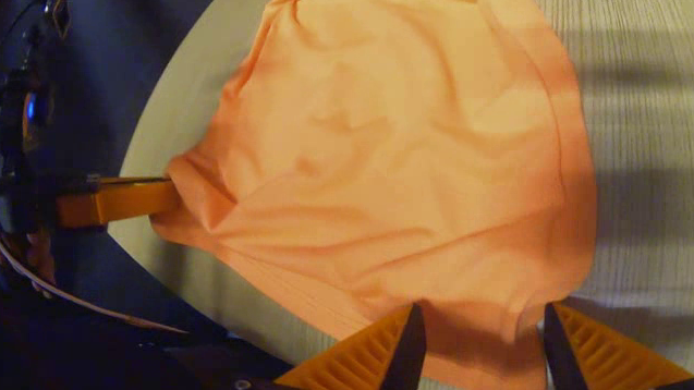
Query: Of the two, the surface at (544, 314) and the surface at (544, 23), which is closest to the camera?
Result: the surface at (544, 314)
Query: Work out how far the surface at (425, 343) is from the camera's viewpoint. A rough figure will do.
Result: 13 centimeters
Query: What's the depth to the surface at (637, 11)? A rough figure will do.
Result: 12 centimeters
